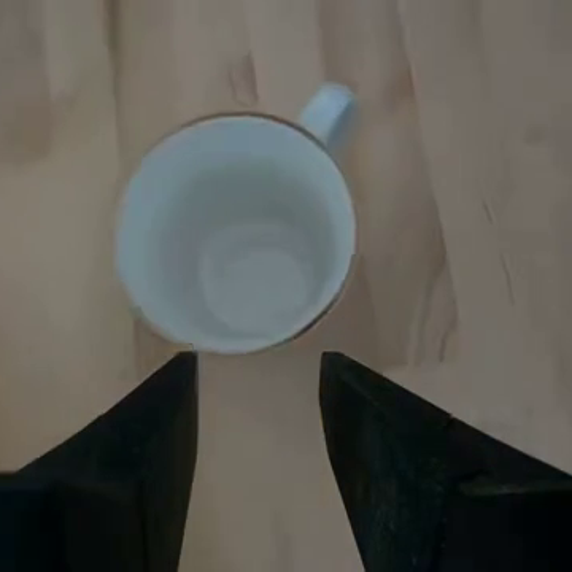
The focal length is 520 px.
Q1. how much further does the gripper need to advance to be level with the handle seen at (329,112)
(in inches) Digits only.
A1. 5.2

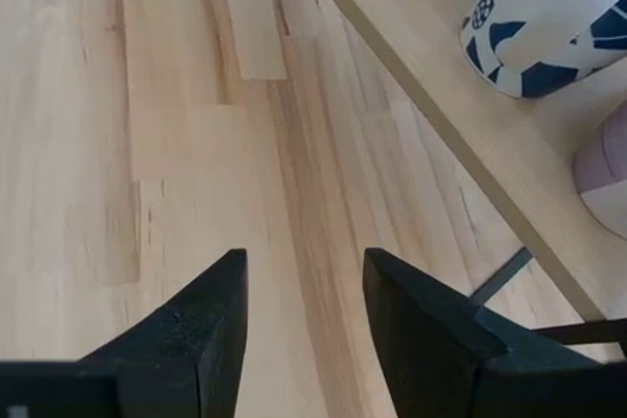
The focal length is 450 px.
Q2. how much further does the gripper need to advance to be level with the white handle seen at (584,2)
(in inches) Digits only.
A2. 3.5

